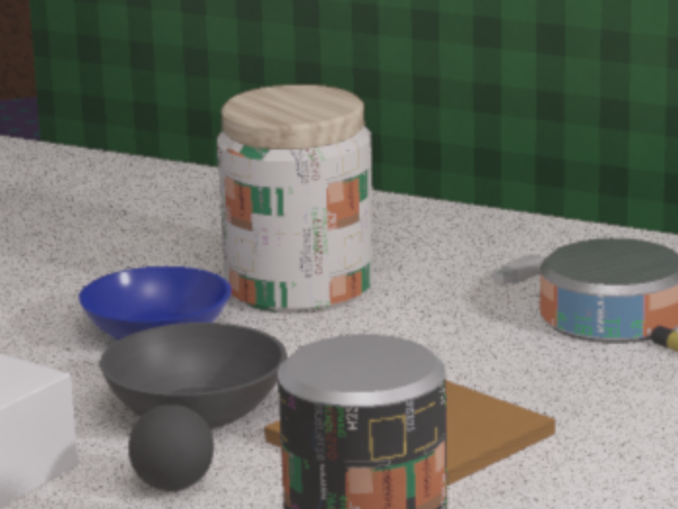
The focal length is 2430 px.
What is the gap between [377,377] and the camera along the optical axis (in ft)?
3.449

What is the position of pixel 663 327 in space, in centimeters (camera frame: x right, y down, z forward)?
(18.1, 4.1, 135.5)

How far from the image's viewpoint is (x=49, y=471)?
3.987 feet

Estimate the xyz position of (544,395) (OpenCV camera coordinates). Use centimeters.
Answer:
(11.0, 7.5, 130.0)

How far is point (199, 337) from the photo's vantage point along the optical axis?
1.323 m

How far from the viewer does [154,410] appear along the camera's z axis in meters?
1.193

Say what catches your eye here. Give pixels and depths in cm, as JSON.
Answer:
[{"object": "plug", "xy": [517, 271], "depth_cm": 145.0}]

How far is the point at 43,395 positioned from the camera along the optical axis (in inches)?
47.28

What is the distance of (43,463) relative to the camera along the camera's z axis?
1.210 m

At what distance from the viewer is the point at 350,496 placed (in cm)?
105.0

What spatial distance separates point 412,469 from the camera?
1052mm
